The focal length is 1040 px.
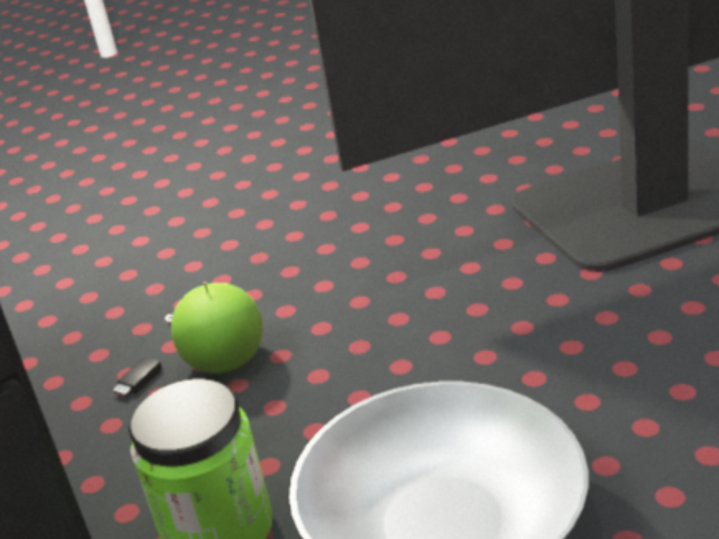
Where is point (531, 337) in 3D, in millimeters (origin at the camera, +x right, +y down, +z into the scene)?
(143, 56, 883)

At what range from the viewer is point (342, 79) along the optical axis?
86.2 cm

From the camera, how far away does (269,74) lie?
1.512m

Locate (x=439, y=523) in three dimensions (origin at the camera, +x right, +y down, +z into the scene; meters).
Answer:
(0.054, 0.172, 0.716)

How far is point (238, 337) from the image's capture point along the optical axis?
868mm

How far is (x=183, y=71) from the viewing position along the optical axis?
1.585 metres

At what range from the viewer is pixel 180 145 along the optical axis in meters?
1.343

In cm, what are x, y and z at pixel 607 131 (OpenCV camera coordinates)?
(27.8, -15.6, 118.5)

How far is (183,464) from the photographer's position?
0.662 metres

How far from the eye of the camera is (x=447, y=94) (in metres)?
0.902

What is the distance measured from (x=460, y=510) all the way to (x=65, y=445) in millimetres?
338

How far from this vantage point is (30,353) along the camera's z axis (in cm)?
97.8

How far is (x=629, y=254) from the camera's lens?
948 millimetres
